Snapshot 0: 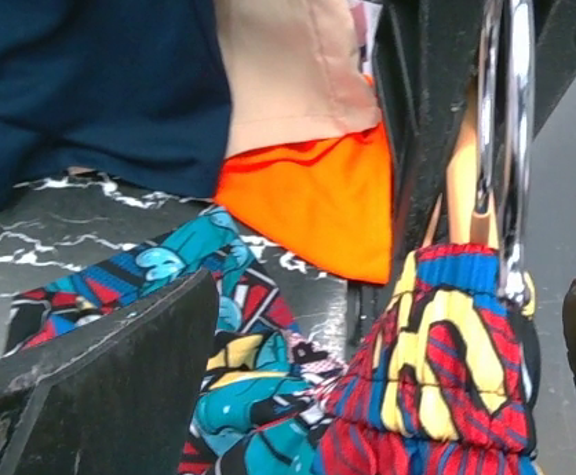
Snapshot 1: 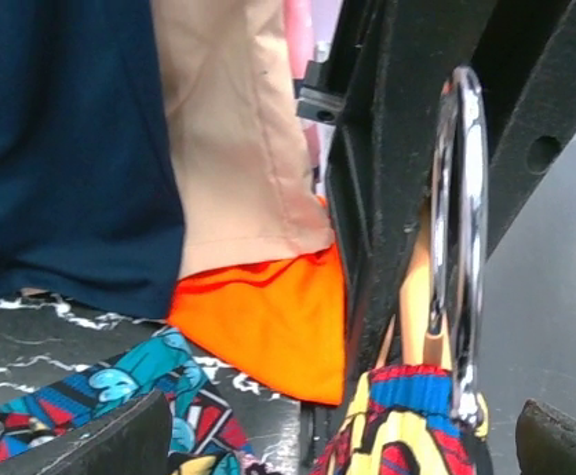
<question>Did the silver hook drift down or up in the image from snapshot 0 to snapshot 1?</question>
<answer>Down</answer>
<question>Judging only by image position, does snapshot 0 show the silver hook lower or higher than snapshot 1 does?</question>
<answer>Higher</answer>
